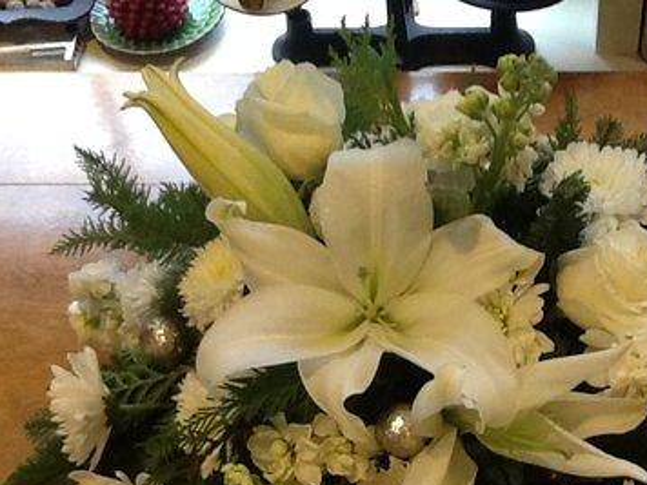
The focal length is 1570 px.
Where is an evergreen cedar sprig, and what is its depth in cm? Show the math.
Position in the image: (137, 215)
Endpoints: (86, 198), (215, 231)
Size in pixels = √((215 − 86)² + (231 − 198)²) = 133 px
True size ≈ 7.9 cm
Depth = focal length × true size / size in pixels = 1570 × 7.9 / 133 = 93.3 cm
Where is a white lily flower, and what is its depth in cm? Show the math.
Position in the image: (368, 289)
Endpoints: (218, 318), (538, 260)
Size in pixels = √((538 − 218)² + (318 − 260)²) = 325 px
True size ≈ 16.5 cm
Depth = focal length × true size / size in pixels = 1570 × 16.5 / 325 = 79.7 cm
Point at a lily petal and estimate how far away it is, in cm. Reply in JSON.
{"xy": [557, 449], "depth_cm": 79.0}
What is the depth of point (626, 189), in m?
0.894
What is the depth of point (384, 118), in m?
0.900
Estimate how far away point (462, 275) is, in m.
0.817
